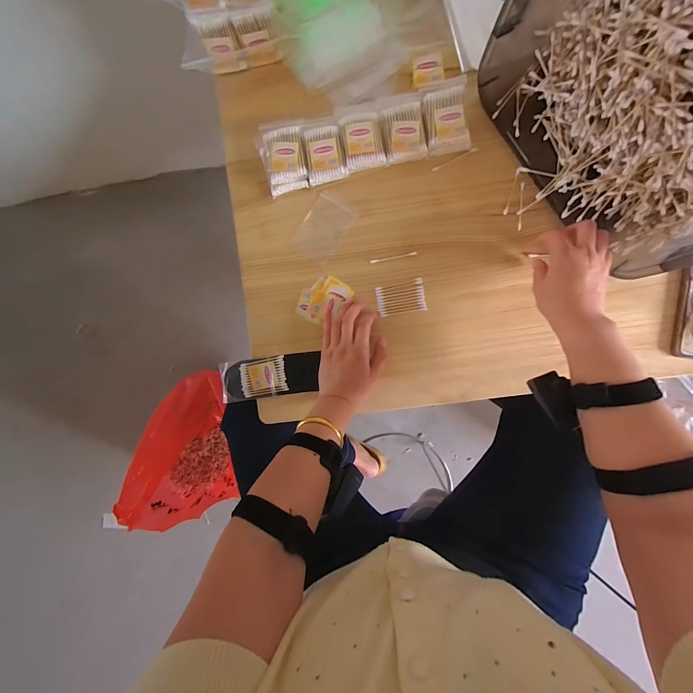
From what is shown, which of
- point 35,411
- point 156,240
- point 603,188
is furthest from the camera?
point 156,240

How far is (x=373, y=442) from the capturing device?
0.936 metres

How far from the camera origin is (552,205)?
0.429 meters

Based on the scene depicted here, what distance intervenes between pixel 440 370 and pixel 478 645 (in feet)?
1.032

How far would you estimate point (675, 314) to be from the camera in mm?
417

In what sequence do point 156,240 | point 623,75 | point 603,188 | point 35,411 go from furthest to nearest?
point 156,240 > point 35,411 > point 603,188 > point 623,75

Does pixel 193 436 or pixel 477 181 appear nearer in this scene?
pixel 477 181

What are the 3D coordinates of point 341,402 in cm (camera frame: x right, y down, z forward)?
(-0.7, 7.9, 41.6)

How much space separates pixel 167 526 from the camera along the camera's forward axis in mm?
769

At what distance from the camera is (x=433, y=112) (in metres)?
0.421

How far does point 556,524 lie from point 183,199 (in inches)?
57.45

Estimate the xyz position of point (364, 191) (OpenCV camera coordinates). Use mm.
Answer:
(28, -239, 456)

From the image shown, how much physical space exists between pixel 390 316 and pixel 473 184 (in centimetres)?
23.2

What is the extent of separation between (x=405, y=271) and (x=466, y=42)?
325 millimetres

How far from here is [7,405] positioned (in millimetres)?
628

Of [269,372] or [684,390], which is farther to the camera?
[684,390]

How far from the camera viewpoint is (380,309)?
459 mm

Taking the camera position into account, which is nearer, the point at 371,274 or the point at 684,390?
the point at 371,274

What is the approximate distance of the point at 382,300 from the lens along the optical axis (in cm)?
45.9

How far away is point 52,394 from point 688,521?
1.177 metres

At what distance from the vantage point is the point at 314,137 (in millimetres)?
436

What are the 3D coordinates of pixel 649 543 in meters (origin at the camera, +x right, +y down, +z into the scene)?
(0.247, 0.160, 0.241)

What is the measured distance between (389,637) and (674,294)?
55.9 cm
